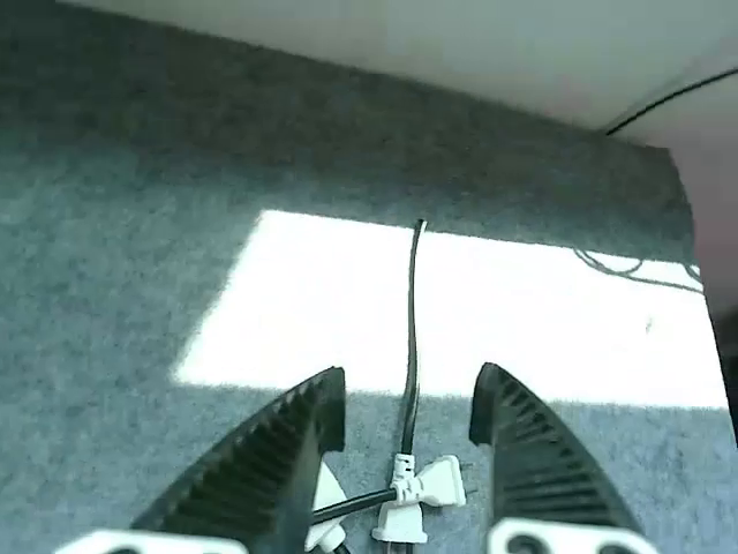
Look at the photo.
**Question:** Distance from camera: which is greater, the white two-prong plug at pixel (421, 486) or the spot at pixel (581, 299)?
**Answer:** The spot at pixel (581, 299)

